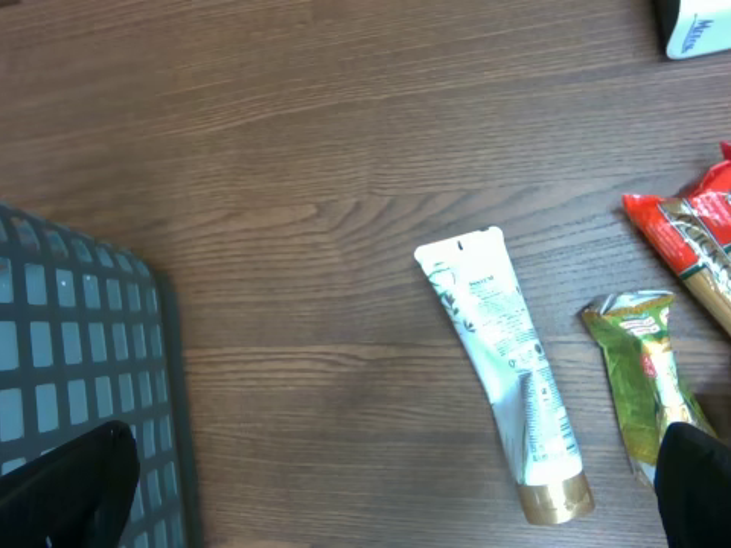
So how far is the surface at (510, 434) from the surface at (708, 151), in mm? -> In the real scene, the surface at (510, 434) and the surface at (708, 151) are separated by 260 millimetres, point to point.
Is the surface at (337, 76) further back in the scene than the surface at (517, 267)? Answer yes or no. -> yes
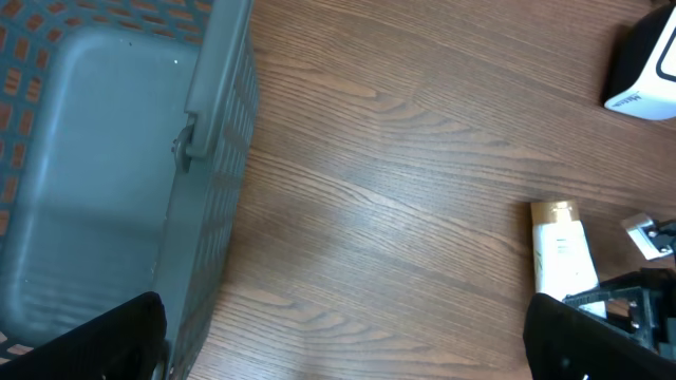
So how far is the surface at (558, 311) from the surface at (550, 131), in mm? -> In the real scene, the surface at (558, 311) and the surface at (550, 131) are separated by 453 millimetres, point to point.
